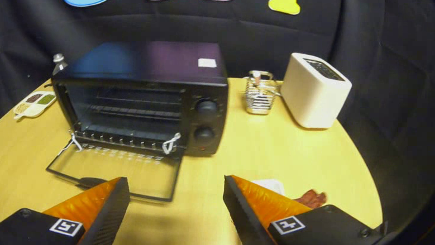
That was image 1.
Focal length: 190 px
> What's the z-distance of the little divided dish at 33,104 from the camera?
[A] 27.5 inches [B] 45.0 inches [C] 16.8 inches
[C] 16.8 inches
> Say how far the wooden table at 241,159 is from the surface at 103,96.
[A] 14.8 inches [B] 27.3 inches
[A] 14.8 inches
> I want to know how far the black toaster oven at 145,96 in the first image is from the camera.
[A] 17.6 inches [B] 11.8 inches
[A] 17.6 inches
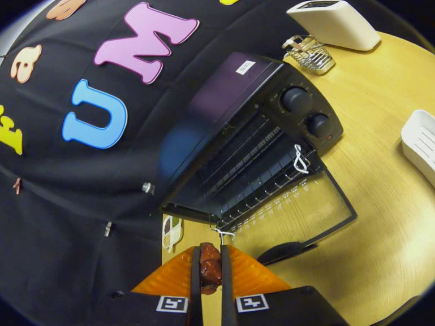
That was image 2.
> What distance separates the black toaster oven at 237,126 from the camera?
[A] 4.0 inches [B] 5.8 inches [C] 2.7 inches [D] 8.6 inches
[D] 8.6 inches
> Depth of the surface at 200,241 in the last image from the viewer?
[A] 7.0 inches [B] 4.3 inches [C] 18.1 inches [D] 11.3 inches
[C] 18.1 inches
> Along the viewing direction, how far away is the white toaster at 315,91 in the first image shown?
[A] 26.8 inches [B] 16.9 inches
[B] 16.9 inches
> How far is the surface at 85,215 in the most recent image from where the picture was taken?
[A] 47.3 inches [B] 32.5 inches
[B] 32.5 inches
